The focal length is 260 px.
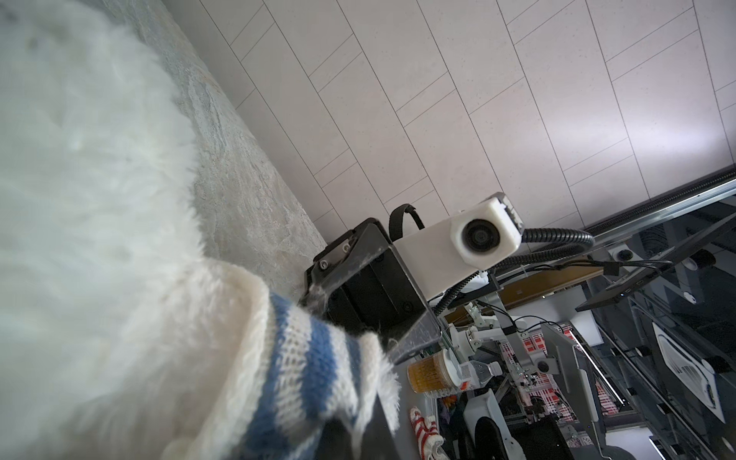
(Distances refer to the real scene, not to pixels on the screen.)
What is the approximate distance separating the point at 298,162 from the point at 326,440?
0.690 meters

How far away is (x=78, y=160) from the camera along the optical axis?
49mm

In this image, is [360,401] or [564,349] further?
[564,349]

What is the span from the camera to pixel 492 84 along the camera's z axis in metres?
0.547

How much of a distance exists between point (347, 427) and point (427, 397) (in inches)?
33.40

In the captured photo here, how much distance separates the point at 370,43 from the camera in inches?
21.93

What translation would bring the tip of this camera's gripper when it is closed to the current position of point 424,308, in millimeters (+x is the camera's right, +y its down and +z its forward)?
(48, -10, 81)

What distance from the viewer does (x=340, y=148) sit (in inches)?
25.81

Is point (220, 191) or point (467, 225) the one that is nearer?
point (467, 225)

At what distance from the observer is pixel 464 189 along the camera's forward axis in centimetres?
64.0

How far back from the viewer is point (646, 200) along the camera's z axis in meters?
0.575

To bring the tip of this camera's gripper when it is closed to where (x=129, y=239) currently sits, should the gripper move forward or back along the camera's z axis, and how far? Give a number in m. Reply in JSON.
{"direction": "back", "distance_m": 0.042}

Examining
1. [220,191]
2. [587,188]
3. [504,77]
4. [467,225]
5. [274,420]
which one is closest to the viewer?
[274,420]

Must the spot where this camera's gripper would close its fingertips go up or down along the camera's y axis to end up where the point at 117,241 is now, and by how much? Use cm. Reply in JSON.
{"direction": "up", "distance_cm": 5.2}

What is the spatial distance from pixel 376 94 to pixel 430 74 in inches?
4.85

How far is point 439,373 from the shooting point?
699 millimetres

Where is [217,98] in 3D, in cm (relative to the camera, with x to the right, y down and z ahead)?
(-29.9, -29.9, 55.9)

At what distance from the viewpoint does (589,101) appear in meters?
0.527

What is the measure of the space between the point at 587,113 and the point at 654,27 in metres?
0.142

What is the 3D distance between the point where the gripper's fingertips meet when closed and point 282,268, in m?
0.429

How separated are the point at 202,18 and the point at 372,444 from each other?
83.6cm

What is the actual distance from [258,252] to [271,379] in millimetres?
425

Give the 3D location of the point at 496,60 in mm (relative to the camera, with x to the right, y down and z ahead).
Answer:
(294, -356, 530)

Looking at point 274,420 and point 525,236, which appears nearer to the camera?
point 274,420

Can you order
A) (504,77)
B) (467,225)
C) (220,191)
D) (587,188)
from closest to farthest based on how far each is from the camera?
(467,225) → (220,191) → (504,77) → (587,188)

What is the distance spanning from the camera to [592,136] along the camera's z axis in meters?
0.550

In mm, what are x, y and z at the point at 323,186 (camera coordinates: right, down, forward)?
(-87, -149, 704)
